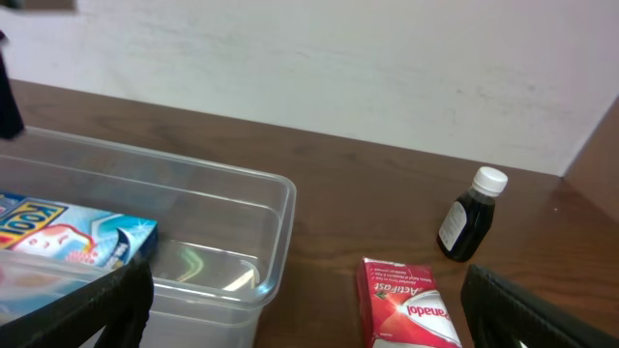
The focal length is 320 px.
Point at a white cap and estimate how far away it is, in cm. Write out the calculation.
Location: (490, 179)
Opposite edges: (483, 194), (495, 169)
Span in the image = √((495 − 483)² + (194 − 169)²) = 28 px
Real span ≈ 2.9 cm
Depth = focal length × real span / span in the image = 320 × 2.9 / 28 = 33.1 cm
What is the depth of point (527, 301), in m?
0.072
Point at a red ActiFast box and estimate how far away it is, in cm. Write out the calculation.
Location: (404, 317)
Opposite edges: (360, 303), (443, 303)
Span in the image = 443 − 360 = 83 px
Real span ≈ 6.9 cm
Depth = focal length × real span / span in the image = 320 × 6.9 / 83 = 26.6 cm
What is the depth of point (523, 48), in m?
0.528
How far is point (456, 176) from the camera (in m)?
0.559
